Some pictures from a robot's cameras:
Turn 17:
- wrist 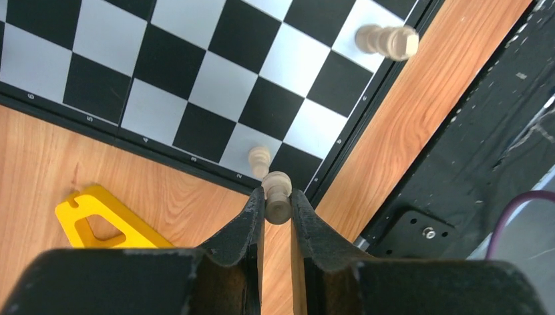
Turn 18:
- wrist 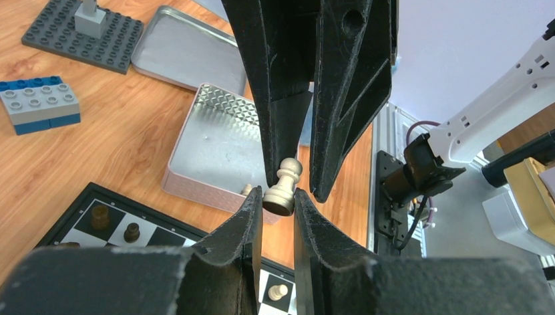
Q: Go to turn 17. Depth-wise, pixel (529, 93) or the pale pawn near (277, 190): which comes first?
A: It looks like the pale pawn near (277, 190) is nearer.
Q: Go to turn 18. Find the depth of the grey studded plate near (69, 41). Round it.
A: Around 42 centimeters.
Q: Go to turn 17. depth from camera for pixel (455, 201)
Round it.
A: About 27 centimeters.
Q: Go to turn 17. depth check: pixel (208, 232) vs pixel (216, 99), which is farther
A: Pixel (208, 232), I'd say.
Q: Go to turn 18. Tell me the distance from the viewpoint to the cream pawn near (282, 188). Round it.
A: That's 13 centimeters.
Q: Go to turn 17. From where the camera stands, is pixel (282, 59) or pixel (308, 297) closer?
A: pixel (308, 297)
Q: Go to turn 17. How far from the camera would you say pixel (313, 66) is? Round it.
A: About 19 centimeters from the camera.
